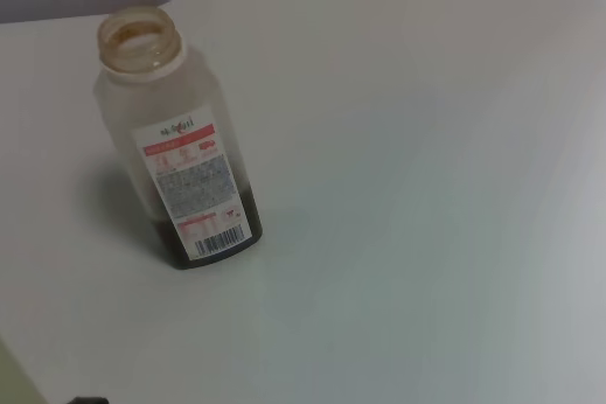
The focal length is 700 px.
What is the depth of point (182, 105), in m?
0.348
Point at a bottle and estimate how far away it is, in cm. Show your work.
Position in the image: (158, 93)
Edges: (122, 158), (227, 109)
Size in pixels = sqrt((227 - 122)^2 + (158 - 109)^2) = 116 px
Physical size ≈ 6.0 cm
Distance from the camera = focal length * physical size / size in pixels = 700 * 6.0 / 116 = 36.2 cm
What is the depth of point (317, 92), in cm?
53.4
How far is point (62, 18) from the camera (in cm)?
60.4
